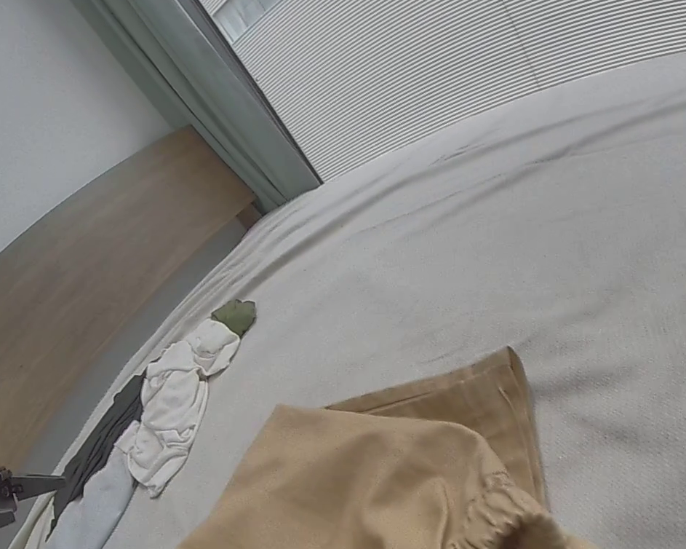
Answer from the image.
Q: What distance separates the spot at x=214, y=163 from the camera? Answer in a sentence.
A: The spot at x=214, y=163 sits 1478mm from the camera.
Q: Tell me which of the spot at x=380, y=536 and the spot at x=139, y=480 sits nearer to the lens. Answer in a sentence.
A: Between the spot at x=380, y=536 and the spot at x=139, y=480, the one more in the foreground is the spot at x=380, y=536.
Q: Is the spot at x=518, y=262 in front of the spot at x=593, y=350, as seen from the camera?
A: No.
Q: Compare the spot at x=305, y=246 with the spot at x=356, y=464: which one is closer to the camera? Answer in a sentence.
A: For the spot at x=305, y=246 versus the spot at x=356, y=464, closer to the camera is the spot at x=356, y=464.
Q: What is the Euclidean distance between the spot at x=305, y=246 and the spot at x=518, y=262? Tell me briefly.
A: Straight-line distance, the spot at x=305, y=246 to the spot at x=518, y=262: 484mm.
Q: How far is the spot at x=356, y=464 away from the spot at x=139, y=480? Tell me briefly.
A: Straight-line distance, the spot at x=356, y=464 to the spot at x=139, y=480: 384mm.
